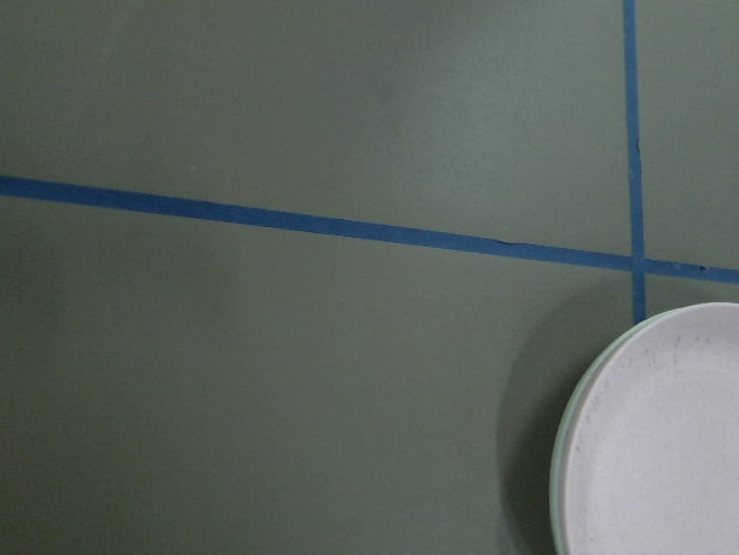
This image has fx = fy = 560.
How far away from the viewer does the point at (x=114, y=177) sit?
About 0.301 m
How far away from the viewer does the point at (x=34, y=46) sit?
About 0.299 m
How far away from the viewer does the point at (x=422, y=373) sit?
About 0.328 m
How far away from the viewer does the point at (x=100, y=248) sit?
About 0.295 m
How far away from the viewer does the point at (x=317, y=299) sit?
About 0.319 m
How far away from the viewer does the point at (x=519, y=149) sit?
About 0.362 m
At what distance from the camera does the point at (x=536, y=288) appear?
About 0.352 m
